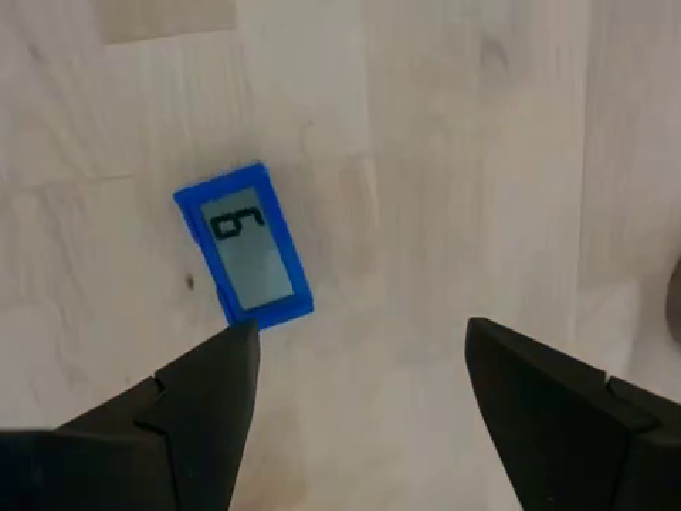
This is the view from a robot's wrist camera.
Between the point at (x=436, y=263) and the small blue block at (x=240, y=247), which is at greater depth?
point at (x=436, y=263)
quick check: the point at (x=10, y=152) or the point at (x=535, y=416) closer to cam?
point at (x=535, y=416)
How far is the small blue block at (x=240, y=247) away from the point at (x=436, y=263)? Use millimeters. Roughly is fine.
86
